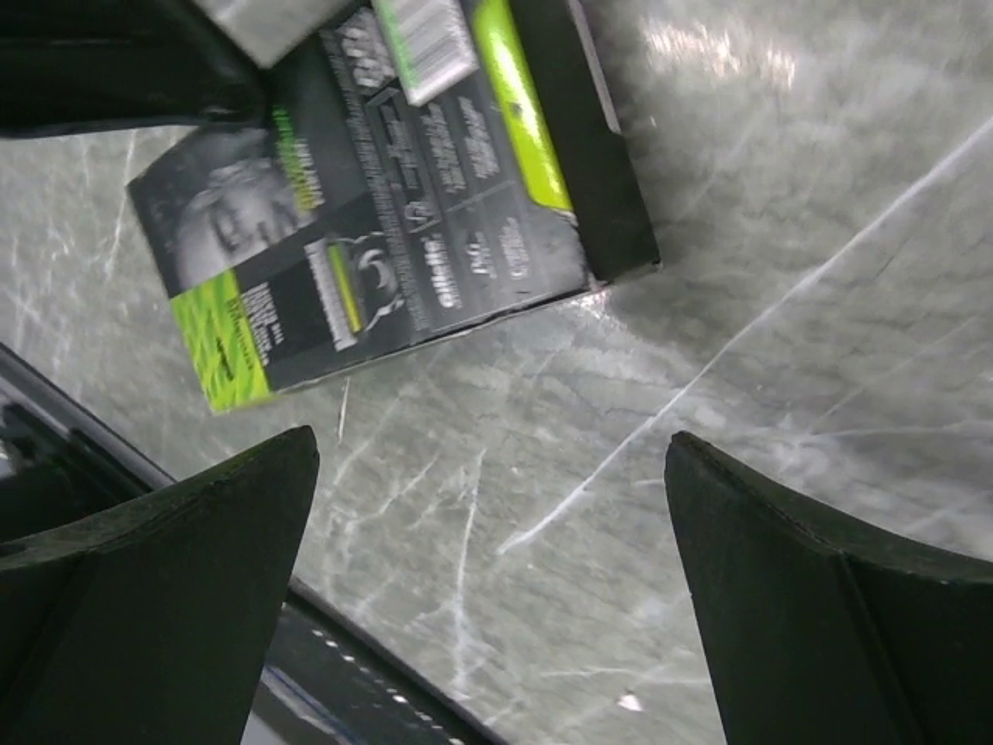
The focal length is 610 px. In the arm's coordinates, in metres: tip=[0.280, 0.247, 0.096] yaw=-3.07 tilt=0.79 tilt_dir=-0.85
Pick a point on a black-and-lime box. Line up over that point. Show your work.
Black-and-lime box: pixel (436, 185)
Where the gripper would land: (612, 369)
Error right in the image ~ -0.031 m
Error up in the image ~ 0.061 m
Image right, in the arm's axes = (cos(yaw), sin(yaw)) = (cos(-3.07), sin(-3.07)) = (-0.997, -0.072)
Image up, in the arm's axes = (-sin(yaw), cos(yaw)) = (0.072, -0.997)
Move = error right * image right + error up * image up = -0.031 * (-0.997, -0.072) + 0.061 * (0.072, -0.997) = (0.035, -0.059) m
Target = tip + move = (0.280, 0.247) + (0.035, -0.059) = (0.315, 0.188) m
Distance to move = sqrt(0.035**2 + (-0.059)**2) = 0.069 m
Lined up before the move (within 0.02 m)? 0.069 >= 0.02, so no
